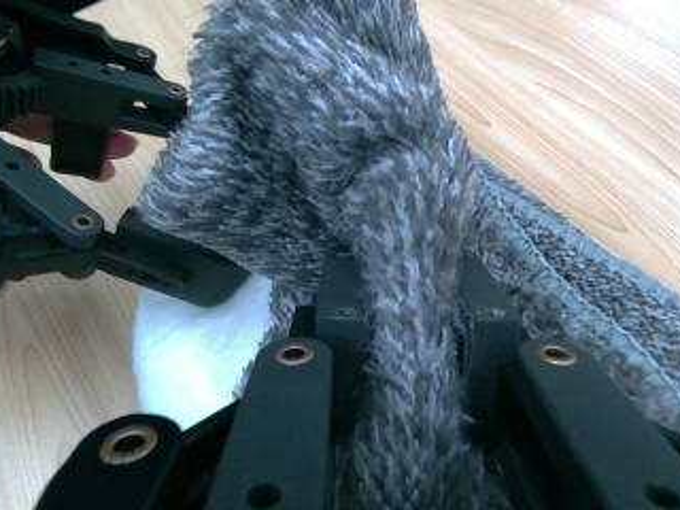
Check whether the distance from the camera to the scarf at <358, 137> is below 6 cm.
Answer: No.
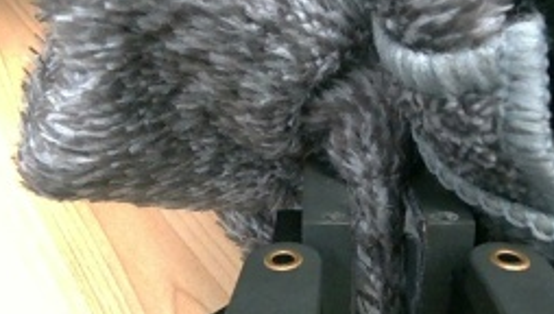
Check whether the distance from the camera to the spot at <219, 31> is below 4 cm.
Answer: No.
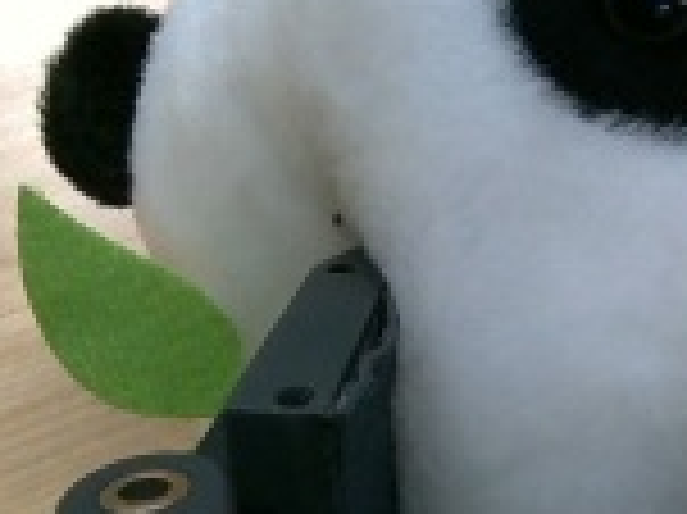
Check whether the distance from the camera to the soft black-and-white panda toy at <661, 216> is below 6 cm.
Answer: No.
